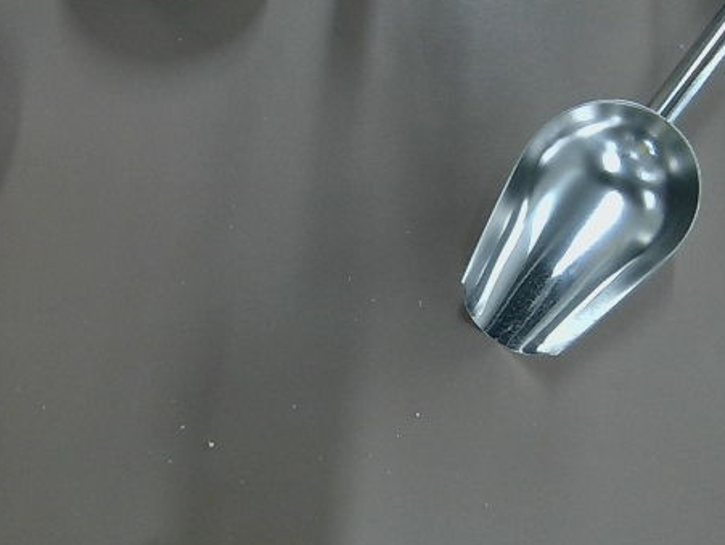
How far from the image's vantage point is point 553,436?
0.41 metres

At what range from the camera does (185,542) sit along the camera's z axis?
41.3 cm

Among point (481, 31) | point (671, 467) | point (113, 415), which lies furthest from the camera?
point (481, 31)

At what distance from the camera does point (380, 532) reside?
0.41m

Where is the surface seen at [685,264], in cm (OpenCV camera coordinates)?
(18.5, -0.5, 42.1)

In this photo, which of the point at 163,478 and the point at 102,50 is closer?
the point at 163,478

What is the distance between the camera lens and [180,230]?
446mm

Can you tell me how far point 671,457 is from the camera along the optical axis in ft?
1.32

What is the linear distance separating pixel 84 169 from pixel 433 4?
0.24 meters

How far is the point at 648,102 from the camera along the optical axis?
0.44m

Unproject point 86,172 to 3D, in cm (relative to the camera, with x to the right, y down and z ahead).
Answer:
(-16.8, -6.1, 45.7)

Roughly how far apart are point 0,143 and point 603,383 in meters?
0.39

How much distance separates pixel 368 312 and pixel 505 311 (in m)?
0.08

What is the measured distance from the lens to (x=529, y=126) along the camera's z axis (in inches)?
17.46

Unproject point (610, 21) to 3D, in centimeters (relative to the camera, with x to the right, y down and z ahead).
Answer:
(15.2, -15.4, 45.2)

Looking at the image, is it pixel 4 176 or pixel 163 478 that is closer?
pixel 163 478

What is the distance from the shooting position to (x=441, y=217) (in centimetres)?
43.7

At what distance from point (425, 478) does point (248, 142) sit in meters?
0.22

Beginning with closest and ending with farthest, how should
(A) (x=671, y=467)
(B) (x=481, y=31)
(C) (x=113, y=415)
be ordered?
(A) (x=671, y=467) → (C) (x=113, y=415) → (B) (x=481, y=31)

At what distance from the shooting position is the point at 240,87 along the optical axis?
1.512ft

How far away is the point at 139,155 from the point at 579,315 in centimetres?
27.7

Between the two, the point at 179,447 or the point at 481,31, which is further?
the point at 481,31

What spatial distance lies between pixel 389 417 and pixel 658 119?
0.713 feet
